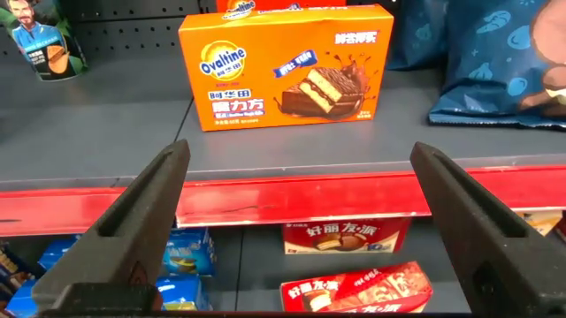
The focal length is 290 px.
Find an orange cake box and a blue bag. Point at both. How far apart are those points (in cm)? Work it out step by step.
Orange cake box: at (283, 66), depth ≈ 25.8 cm
Blue bag: at (495, 62), depth ≈ 26.1 cm
Gap in the image plane ≈ 19.5 cm
Depth gap = 26.1 − 25.8 = 0.3 cm
Straight-line distance = √(gap in the image plane² + depth gap²) = √(19.5² + 0.3²) = 19.5 cm
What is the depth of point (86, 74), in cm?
43.5
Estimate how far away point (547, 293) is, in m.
0.06
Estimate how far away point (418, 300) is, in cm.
47.9
